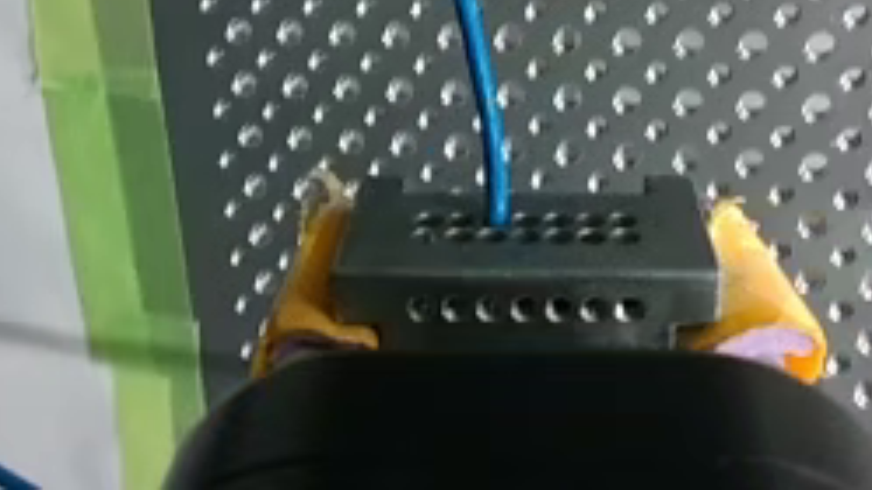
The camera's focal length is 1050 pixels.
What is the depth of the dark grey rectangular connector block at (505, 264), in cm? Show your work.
Physical span ≈ 4.2 cm
Edge pixels: (337, 264), (716, 264)
Span in pixels = 716 - 337 = 379 px
Depth = focal length * physical span / span in pixels = 1050 * 4.2 / 379 = 11.6 cm
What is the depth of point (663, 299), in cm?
11.6
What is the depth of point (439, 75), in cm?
36.2
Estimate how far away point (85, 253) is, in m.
0.423
